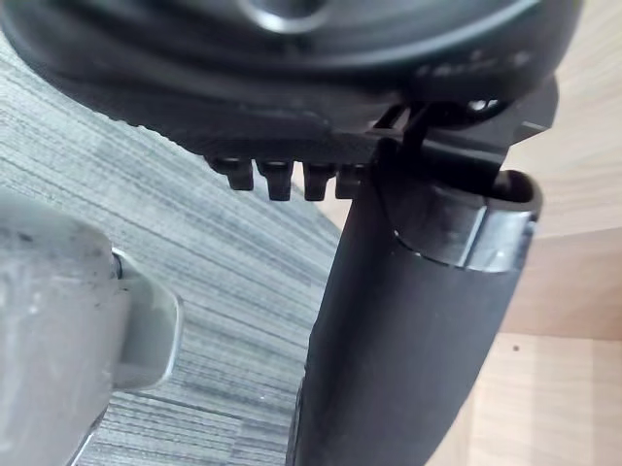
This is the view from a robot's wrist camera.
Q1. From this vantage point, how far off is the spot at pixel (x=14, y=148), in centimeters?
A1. 32 cm.

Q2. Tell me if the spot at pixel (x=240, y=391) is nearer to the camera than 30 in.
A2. Yes.

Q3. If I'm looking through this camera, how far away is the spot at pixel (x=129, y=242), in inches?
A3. 15 in.

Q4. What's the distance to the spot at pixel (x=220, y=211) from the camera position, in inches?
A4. 18 in.

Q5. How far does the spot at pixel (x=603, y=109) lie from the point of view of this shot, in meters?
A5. 0.22 m.

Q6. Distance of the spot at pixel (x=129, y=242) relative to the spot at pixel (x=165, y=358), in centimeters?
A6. 36 cm.

